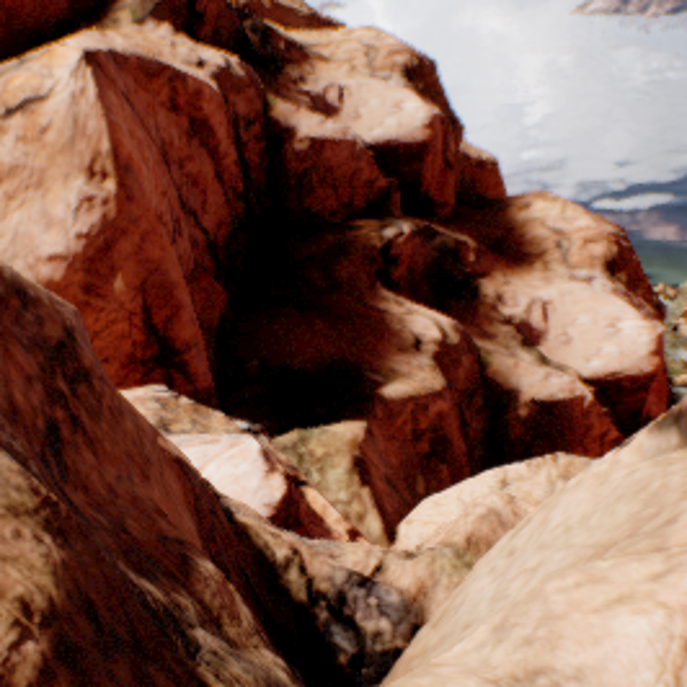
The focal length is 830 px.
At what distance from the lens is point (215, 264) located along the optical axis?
3549 cm

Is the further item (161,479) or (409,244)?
(409,244)

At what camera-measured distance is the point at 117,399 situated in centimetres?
333

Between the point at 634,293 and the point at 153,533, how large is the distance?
148ft

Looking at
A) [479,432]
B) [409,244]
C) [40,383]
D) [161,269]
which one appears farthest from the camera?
[409,244]

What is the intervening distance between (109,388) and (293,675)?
4.93ft

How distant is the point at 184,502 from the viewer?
156 inches

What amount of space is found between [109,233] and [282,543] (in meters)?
22.2

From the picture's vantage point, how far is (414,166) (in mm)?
44553

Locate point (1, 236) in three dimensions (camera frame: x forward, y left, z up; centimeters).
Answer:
(2731, 1153, 352)

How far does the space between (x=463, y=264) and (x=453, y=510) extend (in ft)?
71.0

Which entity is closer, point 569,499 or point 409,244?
point 569,499

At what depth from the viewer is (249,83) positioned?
39.5 m

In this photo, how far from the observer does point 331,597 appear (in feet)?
15.8

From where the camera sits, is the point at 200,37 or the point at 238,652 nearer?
the point at 238,652

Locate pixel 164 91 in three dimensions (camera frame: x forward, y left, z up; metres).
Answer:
(32.79, 7.03, 9.38)

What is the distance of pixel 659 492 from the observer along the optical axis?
2425mm

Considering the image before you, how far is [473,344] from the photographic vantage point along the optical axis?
35946 millimetres

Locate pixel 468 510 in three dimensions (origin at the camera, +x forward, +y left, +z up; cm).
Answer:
(530, -78, -108)

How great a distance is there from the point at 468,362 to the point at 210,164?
13.3 meters

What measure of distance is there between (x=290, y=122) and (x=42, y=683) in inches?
1604

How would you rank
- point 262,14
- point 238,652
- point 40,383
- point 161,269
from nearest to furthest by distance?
point 238,652 < point 40,383 < point 161,269 < point 262,14

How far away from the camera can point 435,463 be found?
30051 millimetres
